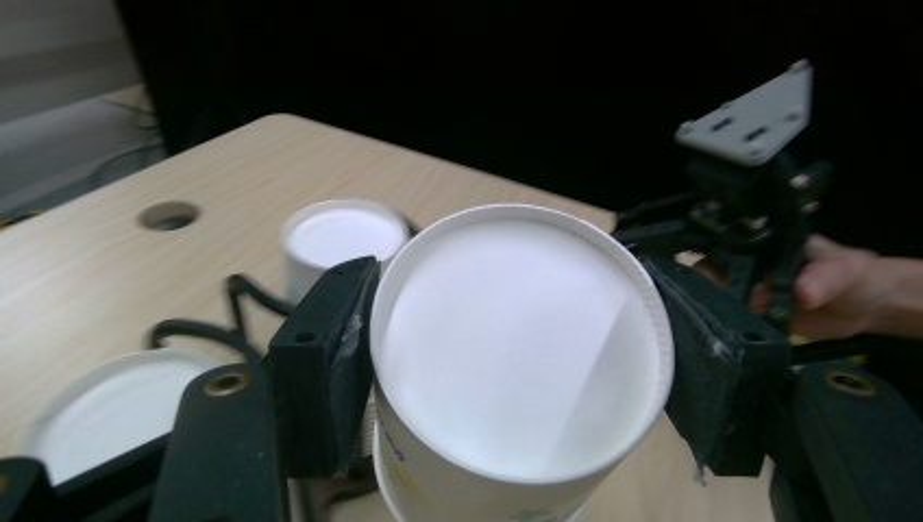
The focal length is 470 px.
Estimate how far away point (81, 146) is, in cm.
158.9
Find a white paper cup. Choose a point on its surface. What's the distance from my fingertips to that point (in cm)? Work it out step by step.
Where the fingertips would meet: pixel (502, 292), depth ≈ 11.4 cm
White paper cup: pixel (523, 340), depth ≈ 8.2 cm
Forward = object depth − fingertip depth = 8.2 − 11.4 = -3.2 cm
Right of the fingertips ≈ 0.1 cm
Down from the fingertips ≈ 0.6 cm
Distance = √(forward² + right² + down²) = √((-3.2)² + 0.1² + 0.6²) = 3.3 cm
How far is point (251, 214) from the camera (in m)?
0.444
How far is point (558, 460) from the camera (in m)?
0.073
